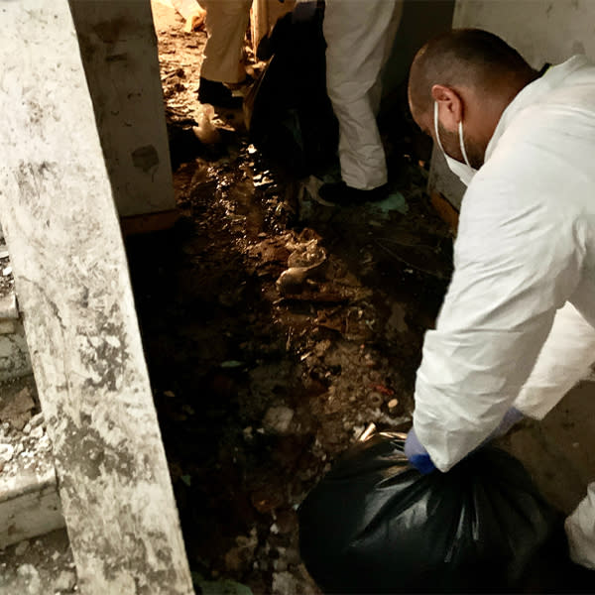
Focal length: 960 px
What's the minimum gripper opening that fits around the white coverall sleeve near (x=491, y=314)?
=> Somewhere near 18 centimetres.
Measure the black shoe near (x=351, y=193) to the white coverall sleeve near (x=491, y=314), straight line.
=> It comes to 167 centimetres.
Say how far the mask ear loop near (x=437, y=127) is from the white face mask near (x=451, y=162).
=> Around 10 centimetres.
